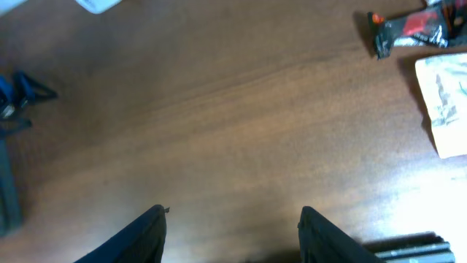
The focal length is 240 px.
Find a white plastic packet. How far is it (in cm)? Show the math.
Position in the image: (441, 69)
Edges: (441, 55), (441, 157)
Size in the image = 157 - 55 = 102 px
True size ~ 15.3 cm
Distance from the camera = focal length * true size / size in the image = 240 * 15.3 / 102 = 36.0 cm
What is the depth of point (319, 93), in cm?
41.0
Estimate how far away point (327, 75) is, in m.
0.41
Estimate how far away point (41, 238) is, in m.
0.57
